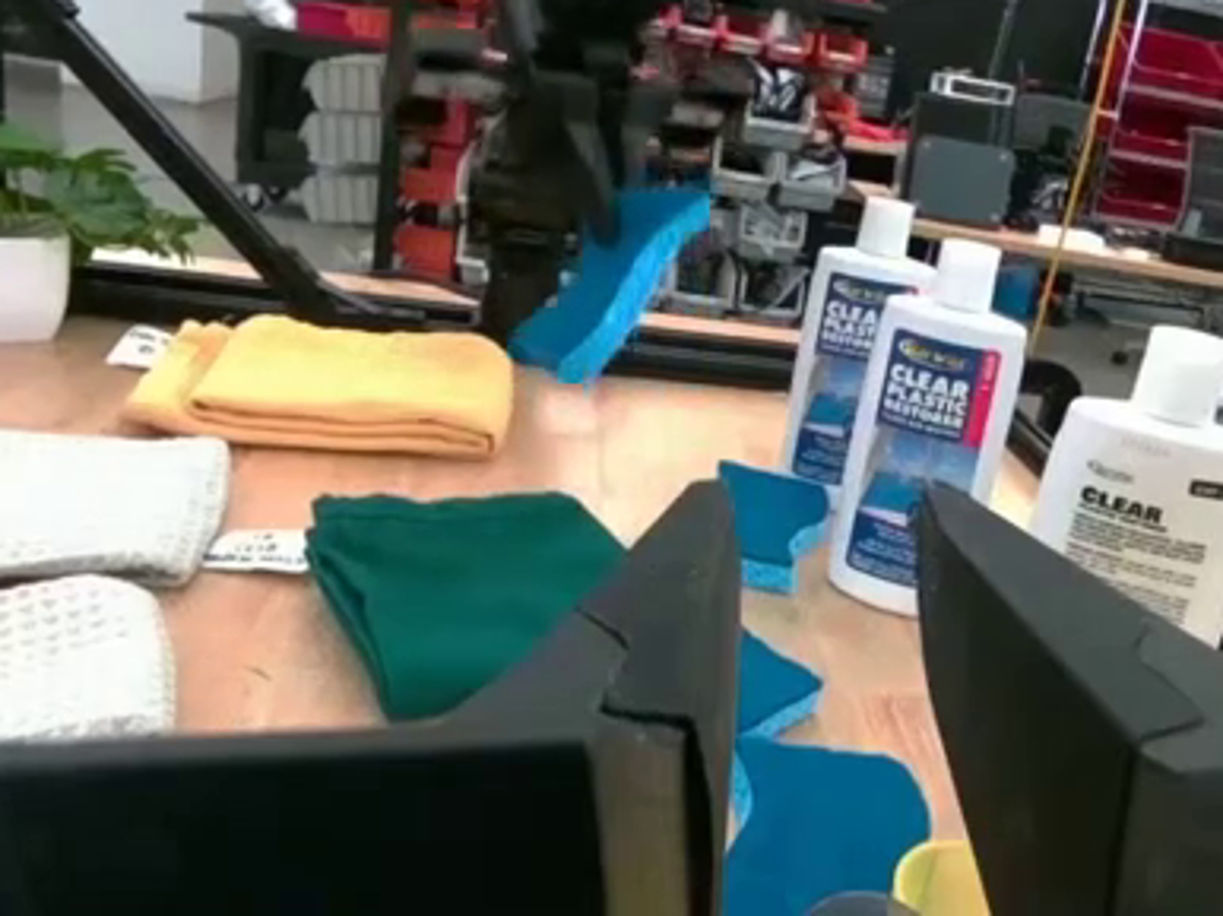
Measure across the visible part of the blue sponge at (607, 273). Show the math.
Actual size: about 4.0 cm
Endpoints: (581, 253), (647, 302)
Size in pixels = sqrt((647 - 581)^2 + (302 - 253)^2) = 82 px
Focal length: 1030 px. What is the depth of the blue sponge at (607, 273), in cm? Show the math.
Distance = focal length * actual size / size in pixels = 1030 * 4.0 / 82 = 50.2 cm
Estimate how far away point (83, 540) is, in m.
0.405
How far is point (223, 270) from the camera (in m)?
0.741
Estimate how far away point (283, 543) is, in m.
0.459
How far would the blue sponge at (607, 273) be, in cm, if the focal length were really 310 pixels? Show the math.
Distance = focal length * actual size / size in pixels = 310 * 4.0 / 82 = 15.1 cm
